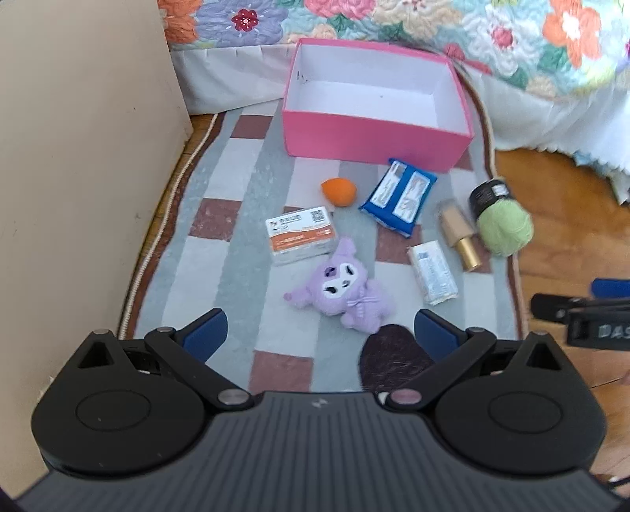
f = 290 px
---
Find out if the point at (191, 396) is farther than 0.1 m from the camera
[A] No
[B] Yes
A
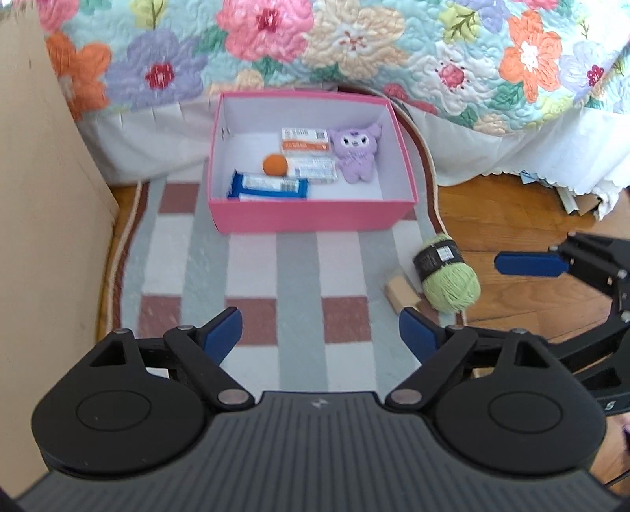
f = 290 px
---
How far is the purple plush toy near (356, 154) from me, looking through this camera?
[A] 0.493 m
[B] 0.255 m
A
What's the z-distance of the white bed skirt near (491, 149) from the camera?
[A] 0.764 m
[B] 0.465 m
B
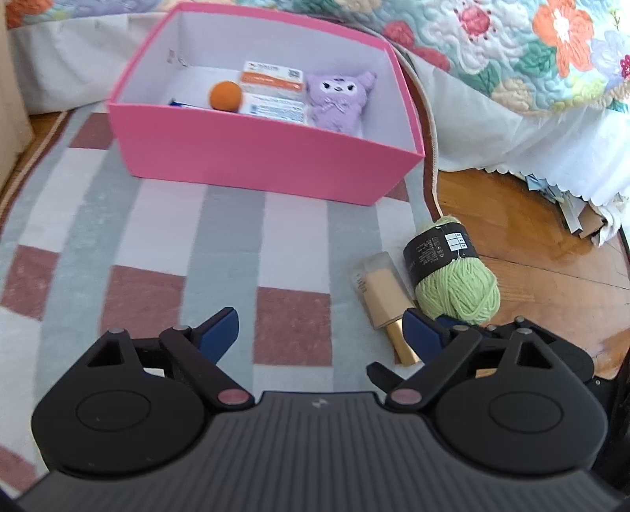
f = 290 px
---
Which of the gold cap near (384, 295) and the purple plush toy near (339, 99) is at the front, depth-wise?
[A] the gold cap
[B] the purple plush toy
A
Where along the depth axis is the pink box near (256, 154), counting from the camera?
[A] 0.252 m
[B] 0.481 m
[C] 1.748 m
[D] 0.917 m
A
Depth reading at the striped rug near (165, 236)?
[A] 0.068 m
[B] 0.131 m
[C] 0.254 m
C
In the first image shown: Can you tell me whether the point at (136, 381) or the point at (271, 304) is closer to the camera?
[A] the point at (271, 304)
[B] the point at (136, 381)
B
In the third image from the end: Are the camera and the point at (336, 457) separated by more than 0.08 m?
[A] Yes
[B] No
B
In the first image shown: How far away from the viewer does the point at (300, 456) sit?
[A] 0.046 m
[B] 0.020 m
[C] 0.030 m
A
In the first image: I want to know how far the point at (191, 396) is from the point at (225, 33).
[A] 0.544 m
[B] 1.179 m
A
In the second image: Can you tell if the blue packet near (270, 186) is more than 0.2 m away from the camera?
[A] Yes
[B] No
A
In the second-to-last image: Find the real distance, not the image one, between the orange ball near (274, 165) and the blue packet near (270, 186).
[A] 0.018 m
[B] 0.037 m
B
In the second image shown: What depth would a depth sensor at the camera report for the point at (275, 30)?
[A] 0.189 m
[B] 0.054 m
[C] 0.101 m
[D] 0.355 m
D
